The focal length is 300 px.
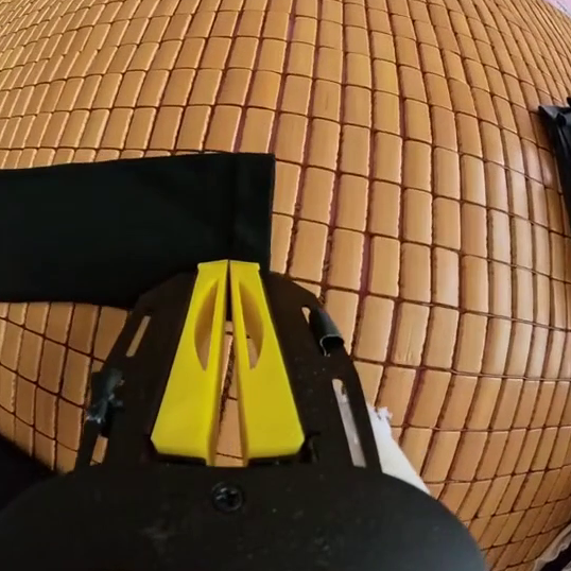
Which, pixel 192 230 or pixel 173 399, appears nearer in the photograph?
pixel 173 399

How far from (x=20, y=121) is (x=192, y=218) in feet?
0.736

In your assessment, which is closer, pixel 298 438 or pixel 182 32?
pixel 298 438

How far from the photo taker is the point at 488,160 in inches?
7.43

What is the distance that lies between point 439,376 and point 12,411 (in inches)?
12.09

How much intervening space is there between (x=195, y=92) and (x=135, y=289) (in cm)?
14.9

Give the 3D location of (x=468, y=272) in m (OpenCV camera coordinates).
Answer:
(0.121, -0.007, 0.178)

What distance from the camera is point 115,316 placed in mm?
166

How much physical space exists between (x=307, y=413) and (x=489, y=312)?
17.0 cm

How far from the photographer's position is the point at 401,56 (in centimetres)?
19.3

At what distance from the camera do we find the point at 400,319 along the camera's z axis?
173mm

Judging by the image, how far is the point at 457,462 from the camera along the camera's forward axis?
0.547 feet

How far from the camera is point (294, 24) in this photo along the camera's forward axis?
0.627 feet

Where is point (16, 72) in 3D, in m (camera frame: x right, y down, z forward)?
(-0.285, -0.235, 0.181)

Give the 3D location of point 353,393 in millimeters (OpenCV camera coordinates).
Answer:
(18, 27, 74)

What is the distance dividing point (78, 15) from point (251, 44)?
22.7cm

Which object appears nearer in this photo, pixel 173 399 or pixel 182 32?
pixel 173 399

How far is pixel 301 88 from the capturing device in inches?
7.29

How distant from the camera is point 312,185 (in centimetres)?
18.0

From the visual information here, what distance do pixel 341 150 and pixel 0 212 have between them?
270mm

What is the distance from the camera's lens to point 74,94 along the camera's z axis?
0.595 ft
